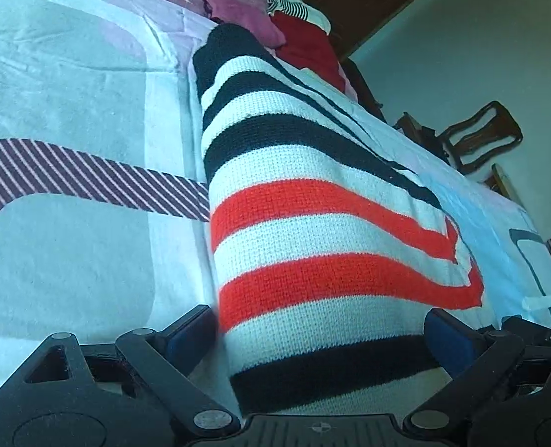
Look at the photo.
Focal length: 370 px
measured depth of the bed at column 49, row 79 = 6.3 inches
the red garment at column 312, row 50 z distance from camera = 44.8 inches
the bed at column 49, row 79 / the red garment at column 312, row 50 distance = 44.2 inches
